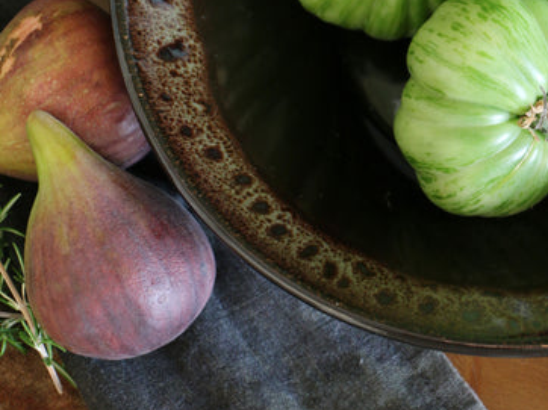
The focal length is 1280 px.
(1) How far back from the lens is the purple fig @ (109, 251)?
Solution: 0.342 metres
(2) How far is the purple fig @ (109, 251) to the surface at (421, 90)?
Solution: 0.094 metres
(3) What's the depth to the surface at (76, 120)?
Solution: 0.353 metres
(4) Camera distance of the surface at (421, 90)?
Solution: 0.337 metres
(5) Is the separation between the surface at (158, 96) and the camera under 0.2 metres?
Solution: No
(6) What's the depth of the surface at (238, 377) in this frame?
Solution: 0.379 metres
(7) Please give distance of the surface at (238, 377) from the surface at (76, 120).
Solution: 0.092 metres
